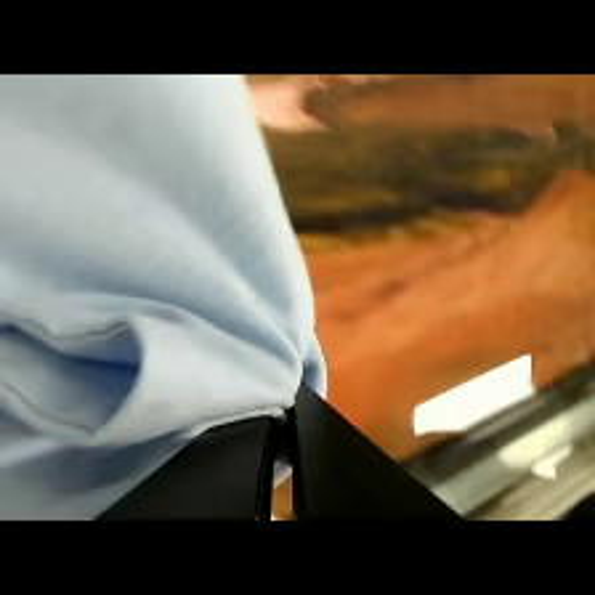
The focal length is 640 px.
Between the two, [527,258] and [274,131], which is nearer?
[274,131]

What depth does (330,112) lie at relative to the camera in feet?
1.250

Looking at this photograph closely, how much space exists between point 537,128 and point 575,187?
0.075m

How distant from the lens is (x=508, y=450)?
1.901ft

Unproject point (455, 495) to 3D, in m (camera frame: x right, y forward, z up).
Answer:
(0.152, 0.547, -0.161)

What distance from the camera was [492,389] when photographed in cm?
54.3

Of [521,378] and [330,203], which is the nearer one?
[330,203]

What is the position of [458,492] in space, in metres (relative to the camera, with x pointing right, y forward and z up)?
(0.155, 0.548, -0.159)

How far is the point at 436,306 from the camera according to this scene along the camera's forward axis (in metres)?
0.476

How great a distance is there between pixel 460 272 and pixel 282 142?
0.624ft

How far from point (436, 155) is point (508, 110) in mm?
80

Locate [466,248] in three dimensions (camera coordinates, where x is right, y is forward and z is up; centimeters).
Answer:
(14.1, 47.8, 4.5)

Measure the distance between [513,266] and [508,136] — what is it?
0.105m

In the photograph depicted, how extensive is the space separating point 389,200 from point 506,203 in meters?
0.124

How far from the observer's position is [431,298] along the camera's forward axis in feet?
1.545

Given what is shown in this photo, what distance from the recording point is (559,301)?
566mm

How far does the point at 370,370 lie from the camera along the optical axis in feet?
1.483

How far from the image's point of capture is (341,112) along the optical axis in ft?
1.266

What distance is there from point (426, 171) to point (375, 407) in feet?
0.562

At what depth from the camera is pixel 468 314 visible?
500 millimetres
